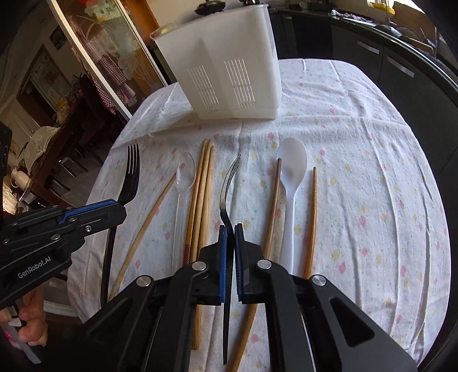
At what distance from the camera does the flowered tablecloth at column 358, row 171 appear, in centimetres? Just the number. 15
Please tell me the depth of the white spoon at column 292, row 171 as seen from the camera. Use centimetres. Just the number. 18
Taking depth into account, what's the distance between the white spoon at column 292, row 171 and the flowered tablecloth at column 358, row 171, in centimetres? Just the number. 8
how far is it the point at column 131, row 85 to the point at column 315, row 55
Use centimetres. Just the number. 133
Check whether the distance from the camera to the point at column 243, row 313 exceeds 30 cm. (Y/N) N
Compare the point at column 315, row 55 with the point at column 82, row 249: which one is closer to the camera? point at column 82, row 249
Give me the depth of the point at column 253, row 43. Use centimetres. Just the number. 13
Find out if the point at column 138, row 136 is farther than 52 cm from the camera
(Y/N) N
